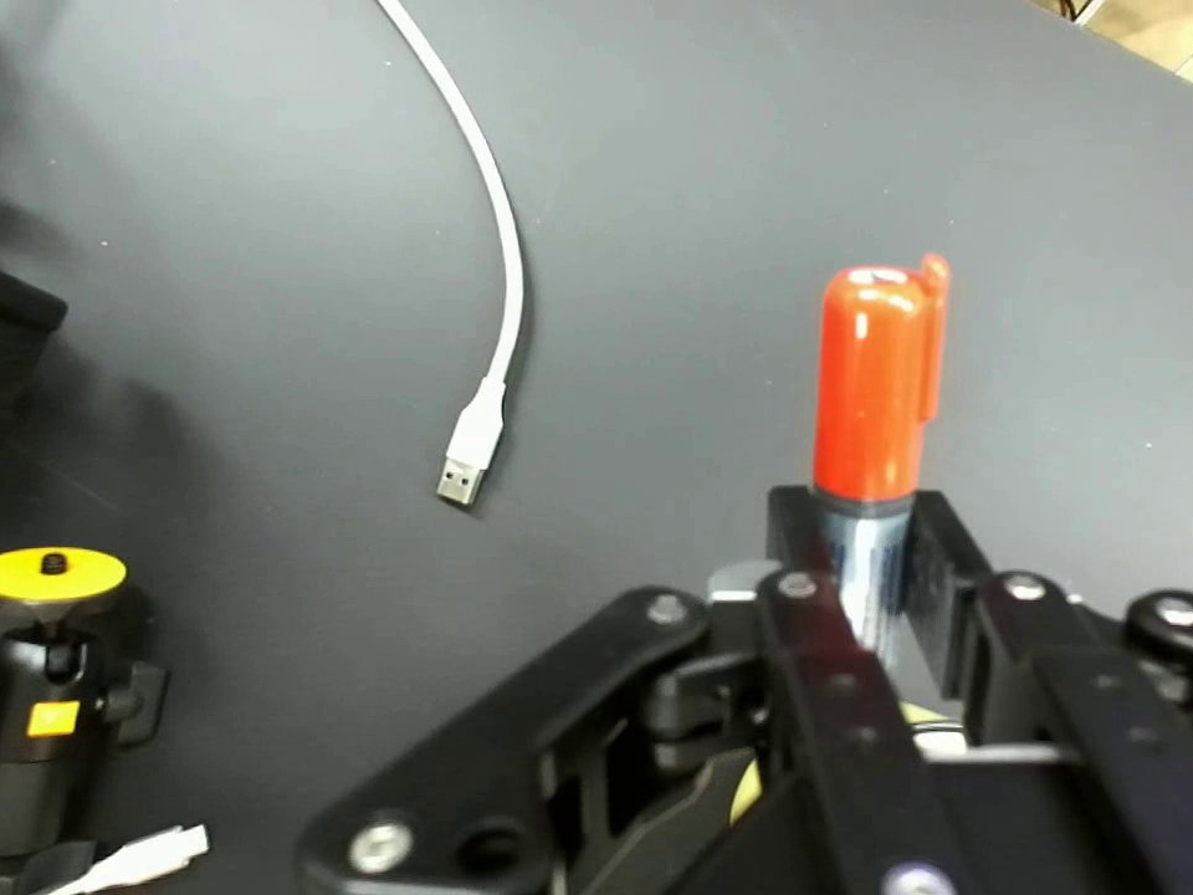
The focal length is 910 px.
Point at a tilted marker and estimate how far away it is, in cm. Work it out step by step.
Position in the image: (875, 385)
Endpoints: (814, 446), (921, 455)
Apparent size = sqrt((921 - 814)^2 + (455 - 446)^2) = 107 px
Actual size ≈ 1.8 cm
Distance = focal length * actual size / apparent size = 910 * 1.8 / 107 = 15.3 cm
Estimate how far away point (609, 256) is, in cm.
30.6
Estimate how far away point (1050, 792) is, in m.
0.09
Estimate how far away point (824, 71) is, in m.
0.32
